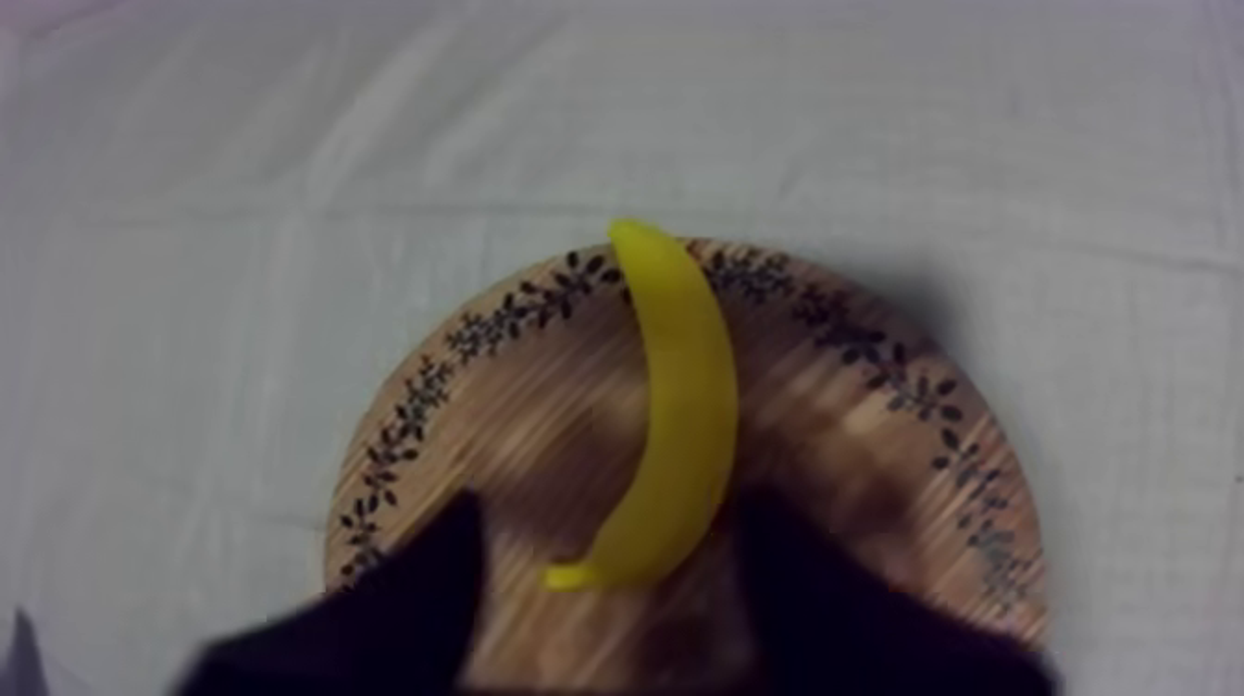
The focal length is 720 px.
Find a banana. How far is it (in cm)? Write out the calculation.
Location: (654, 528)
Edges: (626, 586), (688, 257)
Size in pixels = √((688 − 626)² + (586 − 257)²) = 335 px
Actual size ≈ 12.7 cm
Depth = focal length × actual size / size in pixels = 720 × 12.7 / 335 = 27.3 cm
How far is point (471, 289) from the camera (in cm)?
31.0
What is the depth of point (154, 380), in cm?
34.4
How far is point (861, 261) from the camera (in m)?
0.280
